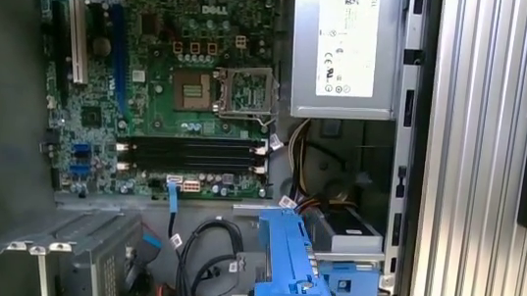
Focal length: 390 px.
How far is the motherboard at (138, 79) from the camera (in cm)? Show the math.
True size ≈ 24.6 cm
Edge pixels: (46, 79), (275, 79)
Size in pixels = 275 - 46 = 229 px
Depth = focal length · true size / size in pixels = 390 · 24.6 / 229 = 41.9 cm
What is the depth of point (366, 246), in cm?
31.0
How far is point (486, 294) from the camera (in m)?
0.499
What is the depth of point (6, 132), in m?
0.343
